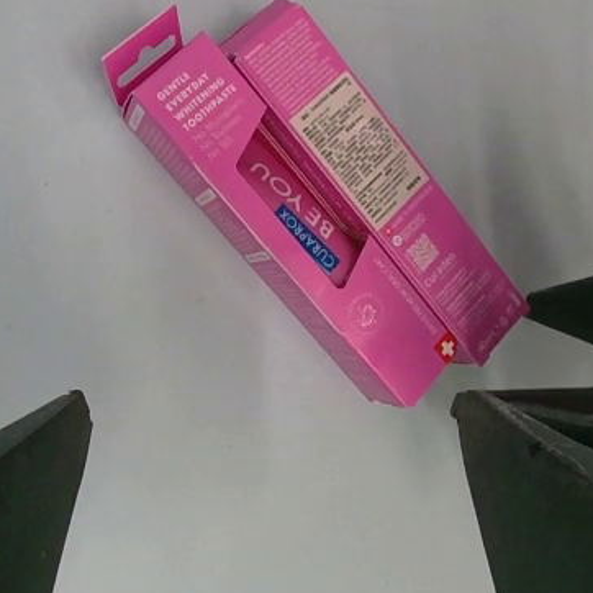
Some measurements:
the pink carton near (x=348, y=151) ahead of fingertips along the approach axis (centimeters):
13
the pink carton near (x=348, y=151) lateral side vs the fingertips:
right
